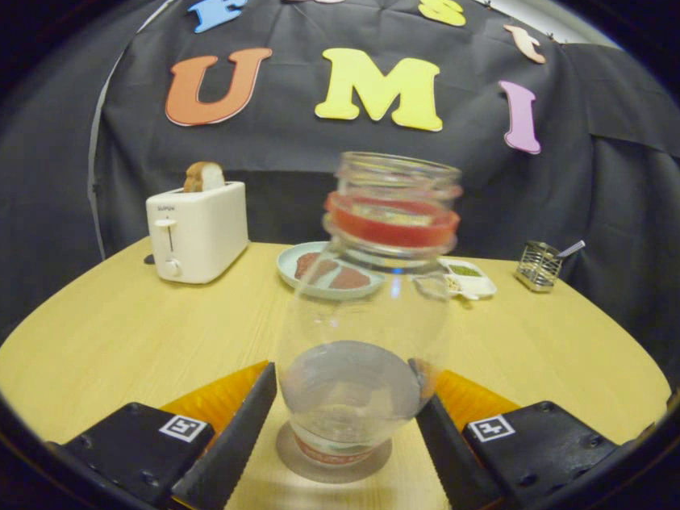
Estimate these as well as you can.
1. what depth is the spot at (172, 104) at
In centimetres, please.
Approximately 60.9 cm.
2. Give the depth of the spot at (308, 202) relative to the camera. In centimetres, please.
Approximately 73.2 cm.
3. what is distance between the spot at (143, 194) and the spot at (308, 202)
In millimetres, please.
Approximately 598 mm.
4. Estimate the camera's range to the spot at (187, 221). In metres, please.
Approximately 0.397 m.
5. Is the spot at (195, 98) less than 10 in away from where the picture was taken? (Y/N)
N.
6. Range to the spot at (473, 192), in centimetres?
Approximately 71.6 cm.
